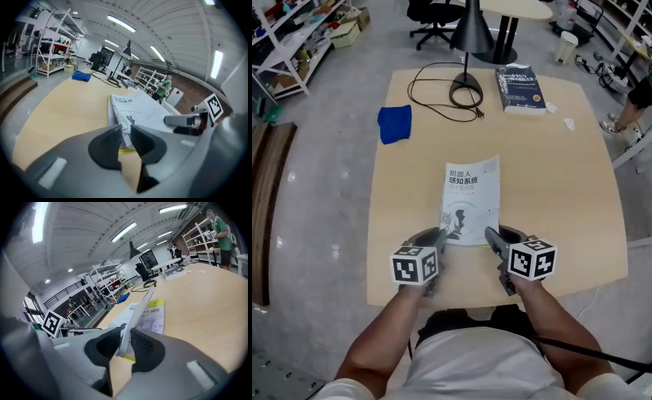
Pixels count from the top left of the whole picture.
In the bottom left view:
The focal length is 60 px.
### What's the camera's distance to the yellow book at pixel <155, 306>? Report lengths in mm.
roughly 230 mm

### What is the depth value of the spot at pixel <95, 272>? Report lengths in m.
roughly 2.287 m

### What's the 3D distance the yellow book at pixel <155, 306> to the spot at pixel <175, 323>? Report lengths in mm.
roughly 105 mm

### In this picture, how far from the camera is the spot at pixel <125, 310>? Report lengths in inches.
roughly 15.4 in

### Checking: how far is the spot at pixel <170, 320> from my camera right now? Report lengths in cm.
roughly 16.1 cm

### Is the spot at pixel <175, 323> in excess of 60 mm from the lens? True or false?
true

